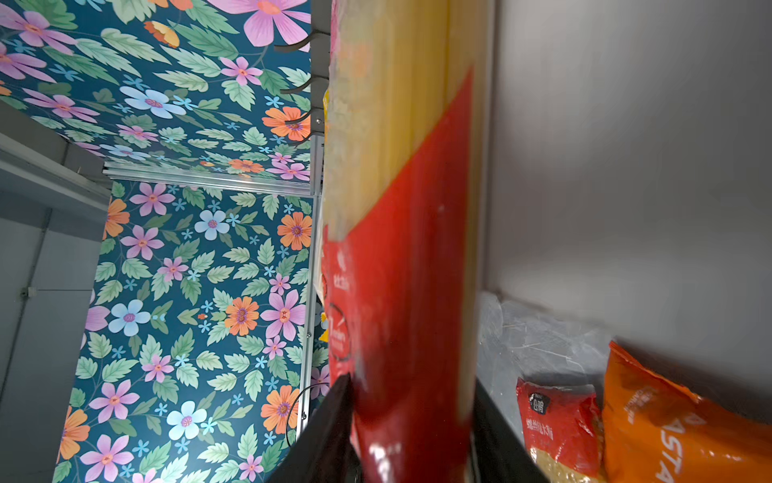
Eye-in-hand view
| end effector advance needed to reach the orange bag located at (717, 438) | 2.6 in |
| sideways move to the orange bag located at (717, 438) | 10.2 in right |
